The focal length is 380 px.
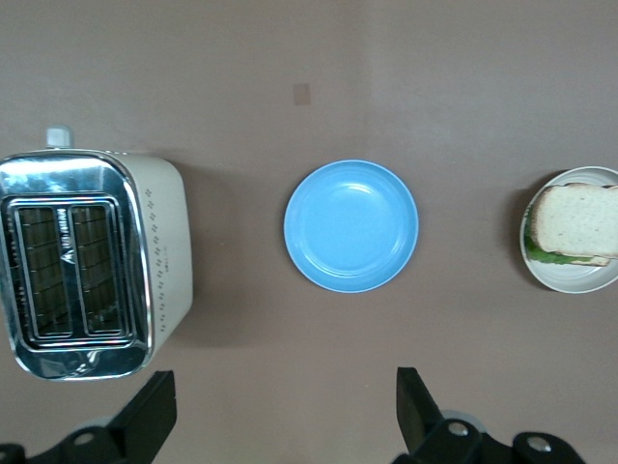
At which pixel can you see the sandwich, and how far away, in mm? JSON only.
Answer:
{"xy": [578, 225], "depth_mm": 532}

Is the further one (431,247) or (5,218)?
(431,247)

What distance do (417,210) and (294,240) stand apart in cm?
19.4

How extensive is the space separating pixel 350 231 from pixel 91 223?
0.34 meters

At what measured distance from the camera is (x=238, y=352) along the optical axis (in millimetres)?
600

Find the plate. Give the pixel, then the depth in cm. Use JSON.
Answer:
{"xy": [570, 278], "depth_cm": 59.3}

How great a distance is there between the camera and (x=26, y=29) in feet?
1.65

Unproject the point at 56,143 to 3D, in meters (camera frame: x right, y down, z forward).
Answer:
(-0.280, -0.102, 0.406)

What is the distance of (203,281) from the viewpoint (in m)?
0.58

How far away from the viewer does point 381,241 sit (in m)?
0.57

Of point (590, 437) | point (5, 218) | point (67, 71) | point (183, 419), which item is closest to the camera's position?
point (5, 218)

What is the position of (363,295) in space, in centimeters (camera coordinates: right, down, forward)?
(8.1, 9.3, 59.3)

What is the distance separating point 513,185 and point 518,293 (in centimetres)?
17.7

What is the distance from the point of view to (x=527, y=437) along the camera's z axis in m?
0.10

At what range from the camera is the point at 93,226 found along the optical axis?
39.6 centimetres

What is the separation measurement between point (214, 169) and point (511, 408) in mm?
635

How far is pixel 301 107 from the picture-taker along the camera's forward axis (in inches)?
21.25

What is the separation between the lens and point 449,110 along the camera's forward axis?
0.55 metres

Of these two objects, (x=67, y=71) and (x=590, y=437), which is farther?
(x=590, y=437)
